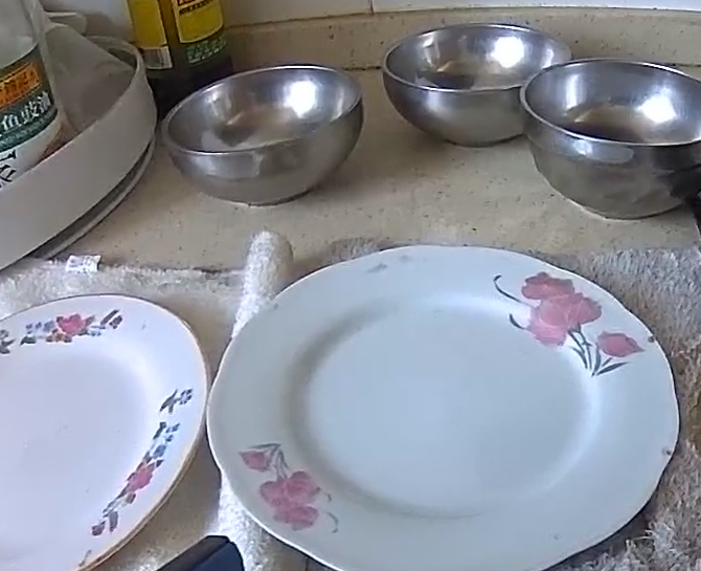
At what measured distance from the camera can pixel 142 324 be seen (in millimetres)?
360

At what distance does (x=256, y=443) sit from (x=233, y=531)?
0.03 meters

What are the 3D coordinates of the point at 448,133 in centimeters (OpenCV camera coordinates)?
(5.7, -9.2, 46.5)

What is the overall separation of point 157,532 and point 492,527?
0.12m

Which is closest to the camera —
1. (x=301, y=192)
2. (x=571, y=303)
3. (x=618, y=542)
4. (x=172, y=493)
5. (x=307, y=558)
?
(x=618, y=542)

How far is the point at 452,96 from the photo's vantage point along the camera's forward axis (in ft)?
1.43

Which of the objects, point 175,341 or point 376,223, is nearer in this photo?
point 175,341

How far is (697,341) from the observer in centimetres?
31.1

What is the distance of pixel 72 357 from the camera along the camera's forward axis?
361mm

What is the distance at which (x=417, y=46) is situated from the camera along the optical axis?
498 millimetres

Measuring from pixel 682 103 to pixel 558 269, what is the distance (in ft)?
0.47

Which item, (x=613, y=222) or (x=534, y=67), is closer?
(x=613, y=222)

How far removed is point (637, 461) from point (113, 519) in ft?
0.63

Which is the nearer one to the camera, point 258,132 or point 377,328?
point 377,328

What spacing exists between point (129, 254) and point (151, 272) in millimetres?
36

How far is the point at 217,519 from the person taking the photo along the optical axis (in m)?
0.27

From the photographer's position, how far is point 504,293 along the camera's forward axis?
339 mm

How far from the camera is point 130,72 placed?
0.51 metres

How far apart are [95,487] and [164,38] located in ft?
1.17

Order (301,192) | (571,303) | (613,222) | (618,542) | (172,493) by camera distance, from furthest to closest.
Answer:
(301,192), (613,222), (571,303), (172,493), (618,542)

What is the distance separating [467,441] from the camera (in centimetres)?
28.3

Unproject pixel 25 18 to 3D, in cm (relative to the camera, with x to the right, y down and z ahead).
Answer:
(-19.0, -15.4, 40.3)

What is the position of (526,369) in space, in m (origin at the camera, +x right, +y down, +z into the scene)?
(0.071, 0.033, 0.308)
